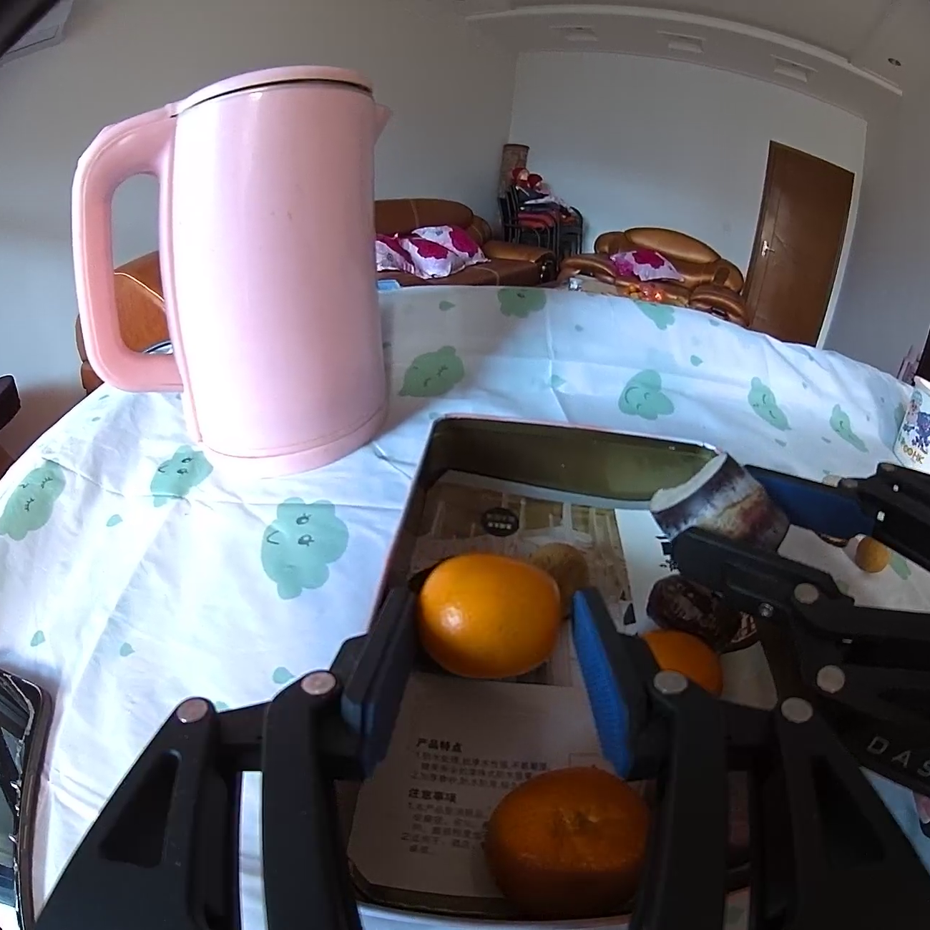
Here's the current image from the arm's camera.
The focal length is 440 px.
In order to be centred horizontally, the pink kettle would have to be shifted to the right.
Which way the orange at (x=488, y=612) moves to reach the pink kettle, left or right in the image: left.
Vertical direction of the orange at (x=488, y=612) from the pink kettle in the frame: down
